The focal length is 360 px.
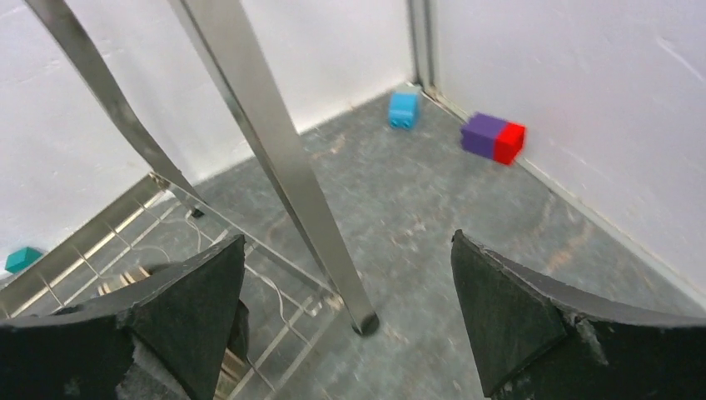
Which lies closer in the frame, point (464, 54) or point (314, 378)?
point (314, 378)

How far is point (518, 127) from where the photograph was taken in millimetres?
370

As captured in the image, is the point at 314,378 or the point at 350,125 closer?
the point at 314,378

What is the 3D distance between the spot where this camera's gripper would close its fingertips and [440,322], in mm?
182

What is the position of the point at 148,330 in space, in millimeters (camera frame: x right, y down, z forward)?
(-44, 28, 78)

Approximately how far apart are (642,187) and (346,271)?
273 mm

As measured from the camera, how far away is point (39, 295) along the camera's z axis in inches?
16.39

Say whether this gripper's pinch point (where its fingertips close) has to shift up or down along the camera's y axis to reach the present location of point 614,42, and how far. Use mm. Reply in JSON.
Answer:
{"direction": "up", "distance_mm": 139}

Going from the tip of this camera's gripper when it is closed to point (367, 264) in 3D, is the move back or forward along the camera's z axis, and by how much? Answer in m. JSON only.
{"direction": "forward", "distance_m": 0.195}

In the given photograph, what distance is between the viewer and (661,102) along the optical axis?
0.864 feet

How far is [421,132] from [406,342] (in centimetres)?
25.7

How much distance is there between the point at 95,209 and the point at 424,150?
0.44m

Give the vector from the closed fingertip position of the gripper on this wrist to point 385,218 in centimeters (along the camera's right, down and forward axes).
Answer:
(3.7, 0.1, 22.5)

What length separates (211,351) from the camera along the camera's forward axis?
4.42 inches

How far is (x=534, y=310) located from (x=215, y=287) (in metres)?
0.09

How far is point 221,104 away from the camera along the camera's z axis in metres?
0.46

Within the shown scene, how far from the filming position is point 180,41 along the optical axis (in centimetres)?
39.5

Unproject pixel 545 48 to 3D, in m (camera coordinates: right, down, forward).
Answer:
(0.183, -0.144, 0.336)

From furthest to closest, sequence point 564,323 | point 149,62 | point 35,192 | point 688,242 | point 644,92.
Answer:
1. point 35,192
2. point 149,62
3. point 688,242
4. point 644,92
5. point 564,323

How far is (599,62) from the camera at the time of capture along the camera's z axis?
0.960ft

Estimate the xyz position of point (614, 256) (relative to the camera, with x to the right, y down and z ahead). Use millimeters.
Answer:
(219, 46, 296)

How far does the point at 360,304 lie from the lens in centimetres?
27.1

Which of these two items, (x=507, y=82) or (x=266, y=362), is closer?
(x=266, y=362)

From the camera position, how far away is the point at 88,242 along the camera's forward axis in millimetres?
442

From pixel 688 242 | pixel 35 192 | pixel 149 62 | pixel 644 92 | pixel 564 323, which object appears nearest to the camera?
pixel 564 323

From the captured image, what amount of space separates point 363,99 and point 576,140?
293mm

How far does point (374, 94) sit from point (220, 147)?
0.24m
